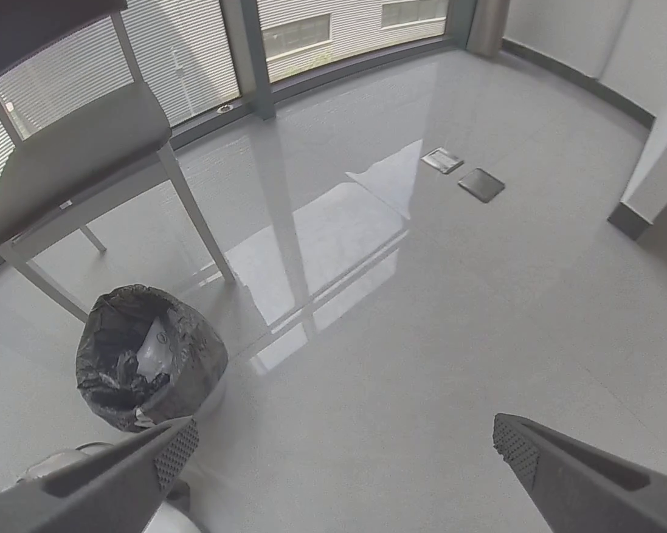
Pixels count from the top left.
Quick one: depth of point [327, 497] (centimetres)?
51.9 cm or so.
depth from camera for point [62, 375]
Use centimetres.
I'd estimate 64.6 cm.
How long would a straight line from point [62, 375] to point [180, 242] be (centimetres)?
Best guess: 49.8 cm.
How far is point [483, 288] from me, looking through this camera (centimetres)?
The camera is 76.2 cm from point [483, 288].
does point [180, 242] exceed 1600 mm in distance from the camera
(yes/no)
no
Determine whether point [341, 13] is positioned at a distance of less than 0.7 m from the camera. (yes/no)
no
